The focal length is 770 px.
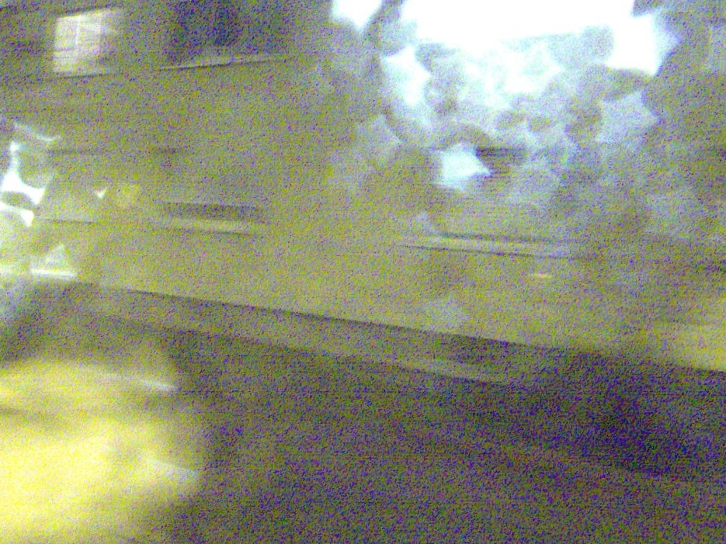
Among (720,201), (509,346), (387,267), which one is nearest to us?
(720,201)

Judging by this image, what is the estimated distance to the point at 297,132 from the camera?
1228cm

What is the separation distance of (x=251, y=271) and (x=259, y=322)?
82 cm

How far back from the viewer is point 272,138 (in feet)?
40.9

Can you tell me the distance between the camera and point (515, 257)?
1069cm

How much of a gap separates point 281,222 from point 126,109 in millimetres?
4113

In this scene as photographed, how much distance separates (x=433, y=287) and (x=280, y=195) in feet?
9.69

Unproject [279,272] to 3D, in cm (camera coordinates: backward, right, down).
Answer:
(-1226, -134, 0)

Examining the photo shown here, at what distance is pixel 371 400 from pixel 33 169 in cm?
1017

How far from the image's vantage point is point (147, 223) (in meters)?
13.6

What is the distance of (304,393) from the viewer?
8.32m

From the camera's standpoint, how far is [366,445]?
6.76m

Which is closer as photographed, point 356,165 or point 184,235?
point 356,165

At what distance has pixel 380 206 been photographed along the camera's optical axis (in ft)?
37.9

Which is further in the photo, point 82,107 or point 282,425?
point 82,107

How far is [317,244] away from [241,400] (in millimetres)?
4368

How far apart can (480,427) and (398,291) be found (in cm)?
390

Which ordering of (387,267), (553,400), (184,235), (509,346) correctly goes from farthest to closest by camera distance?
(184,235), (387,267), (509,346), (553,400)

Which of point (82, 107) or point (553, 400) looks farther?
point (82, 107)

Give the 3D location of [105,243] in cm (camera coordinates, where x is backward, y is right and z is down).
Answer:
(-1399, -486, -54)

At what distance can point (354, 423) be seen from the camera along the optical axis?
756 cm

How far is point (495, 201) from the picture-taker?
1105cm

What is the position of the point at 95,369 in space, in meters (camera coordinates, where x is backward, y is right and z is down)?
(-2.97, -1.08, 0.38)
